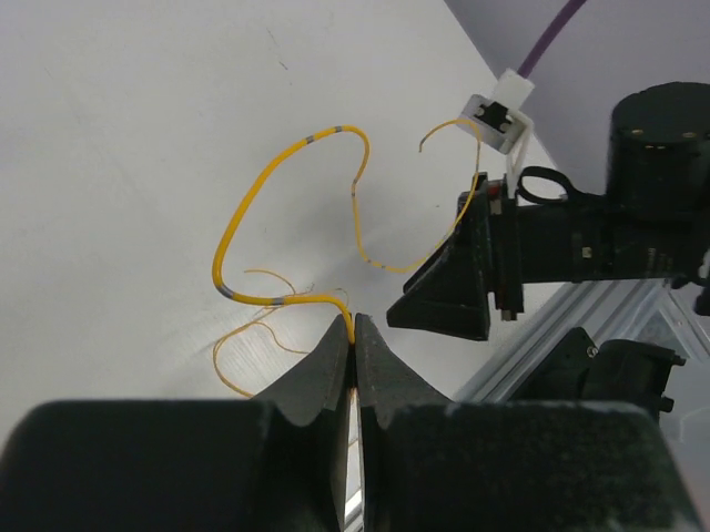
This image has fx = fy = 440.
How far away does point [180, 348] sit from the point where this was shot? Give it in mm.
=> 384 mm.
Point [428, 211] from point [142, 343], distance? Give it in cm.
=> 33.9 cm.
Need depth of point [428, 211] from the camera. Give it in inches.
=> 20.7 in.
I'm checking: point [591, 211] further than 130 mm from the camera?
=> Yep.
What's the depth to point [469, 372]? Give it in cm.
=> 49.5 cm.
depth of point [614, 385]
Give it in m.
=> 0.410 m.
